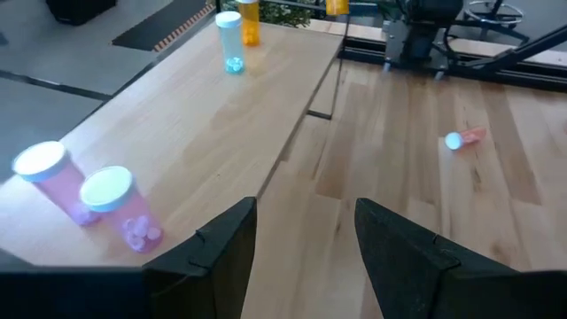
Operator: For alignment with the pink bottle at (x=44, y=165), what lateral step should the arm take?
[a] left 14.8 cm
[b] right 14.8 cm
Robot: [a] left 14.8 cm
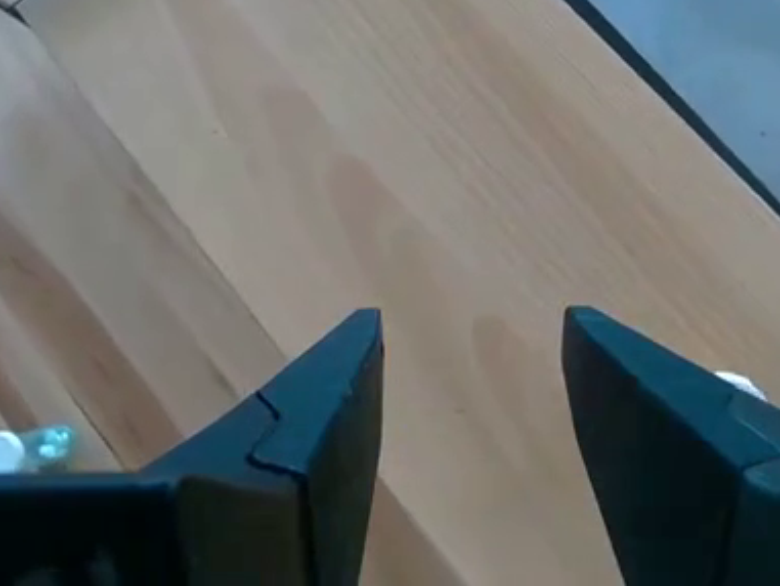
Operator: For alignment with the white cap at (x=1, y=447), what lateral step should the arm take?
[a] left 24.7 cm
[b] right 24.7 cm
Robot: [a] left 24.7 cm
